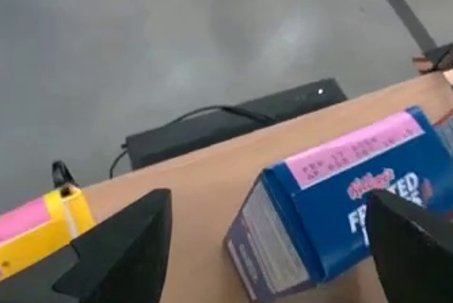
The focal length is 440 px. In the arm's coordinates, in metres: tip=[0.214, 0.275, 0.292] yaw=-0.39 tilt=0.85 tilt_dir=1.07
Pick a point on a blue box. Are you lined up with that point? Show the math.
Blue box: pixel (296, 237)
Spot straight below the gripper: (220, 300)
Offset right in the image ≈ 0.016 m
Offset up in the image ≈ 0.004 m
Image right, in the arm's axes = (cos(yaw), sin(yaw)) = (cos(-0.39), sin(-0.39)) = (0.925, -0.380)
Image up, in the arm's axes = (-sin(yaw), cos(yaw)) = (0.380, 0.925)
Move = offset right × image right + offset up × image up = 0.016 × (0.925, -0.380) + 0.004 × (0.380, 0.925) = (0.016, -0.002) m
Goal = tip + move = (0.214, 0.275) + (0.016, -0.002) = (0.230, 0.273) m
Distance to move = √(0.016² + (-0.002)²) = 0.016 m
Lined up (within 0.02 m)? 0.016 < 0.02, so yes
